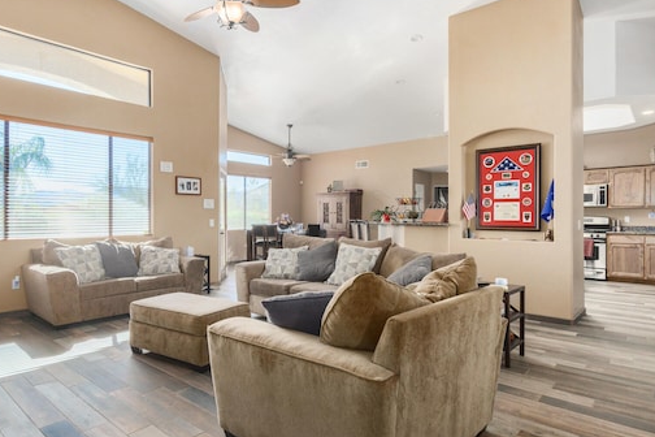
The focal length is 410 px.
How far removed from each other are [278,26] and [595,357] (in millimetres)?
5241

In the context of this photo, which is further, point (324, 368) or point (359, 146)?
point (359, 146)

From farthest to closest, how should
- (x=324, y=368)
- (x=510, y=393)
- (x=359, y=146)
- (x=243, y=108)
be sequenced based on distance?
(x=359, y=146) > (x=243, y=108) > (x=510, y=393) > (x=324, y=368)

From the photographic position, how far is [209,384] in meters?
2.85

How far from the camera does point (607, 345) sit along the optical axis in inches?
159

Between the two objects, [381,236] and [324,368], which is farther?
[381,236]

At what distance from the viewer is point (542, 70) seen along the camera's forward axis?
4.82m

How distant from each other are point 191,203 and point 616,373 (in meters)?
5.57

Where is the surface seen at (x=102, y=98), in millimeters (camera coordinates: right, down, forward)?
(-3076, -1638, 5337)

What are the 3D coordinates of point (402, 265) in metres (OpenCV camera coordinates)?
(0.71, 0.46, 4.07)

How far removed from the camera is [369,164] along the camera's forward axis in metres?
11.1

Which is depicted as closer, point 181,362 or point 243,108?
point 181,362

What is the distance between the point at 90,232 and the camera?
537 cm

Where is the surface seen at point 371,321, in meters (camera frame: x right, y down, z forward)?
(0.17, 0.42, 1.69)

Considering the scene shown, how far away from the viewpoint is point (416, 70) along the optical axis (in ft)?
22.9

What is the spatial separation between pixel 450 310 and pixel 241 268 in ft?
10.8

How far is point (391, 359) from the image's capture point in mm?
1547

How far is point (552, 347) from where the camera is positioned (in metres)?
3.92

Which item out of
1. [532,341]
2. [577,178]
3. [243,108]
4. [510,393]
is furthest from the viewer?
[243,108]

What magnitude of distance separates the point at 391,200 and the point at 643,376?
24.9 ft

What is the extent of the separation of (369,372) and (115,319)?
4017 millimetres

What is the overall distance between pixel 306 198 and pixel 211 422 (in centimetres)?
1027

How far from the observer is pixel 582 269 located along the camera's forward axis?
208 inches
